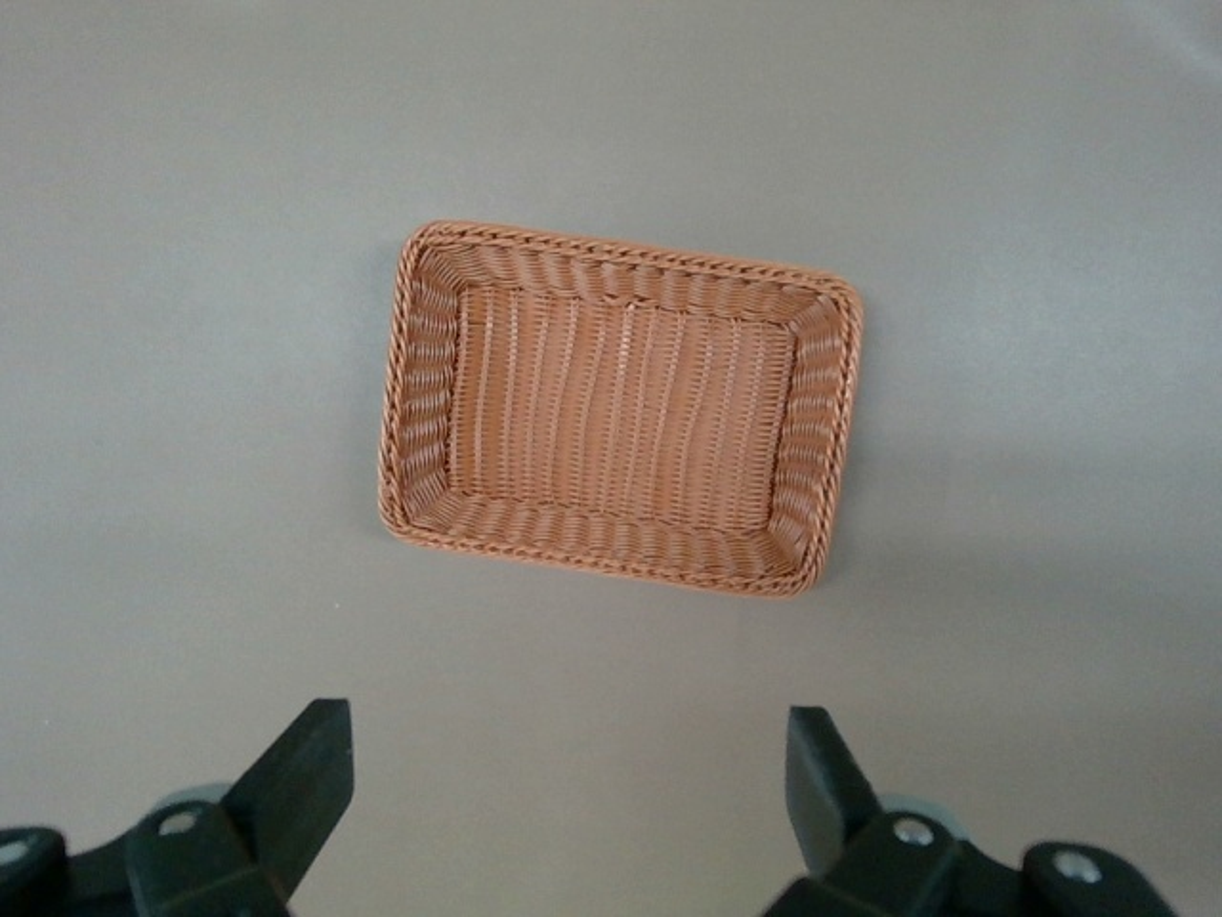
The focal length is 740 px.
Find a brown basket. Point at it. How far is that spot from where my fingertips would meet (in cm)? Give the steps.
Where the fingertips would meet: pixel (570, 746), depth ≈ 16.4 cm
Brown basket: pixel (625, 409), depth ≈ 60.9 cm
Forward = object depth − fingertip depth = 60.9 − 16.4 = 44.5 cm
Right of the fingertips ≈ 1.7 cm
Down from the fingertips ≈ -10.9 cm
Total distance = √(forward² + right² + down²) = √(44.5² + 1.7² + (-10.9)²) = 45.8 cm
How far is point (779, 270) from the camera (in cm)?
53.4
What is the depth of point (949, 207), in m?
0.586
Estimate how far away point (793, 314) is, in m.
0.575
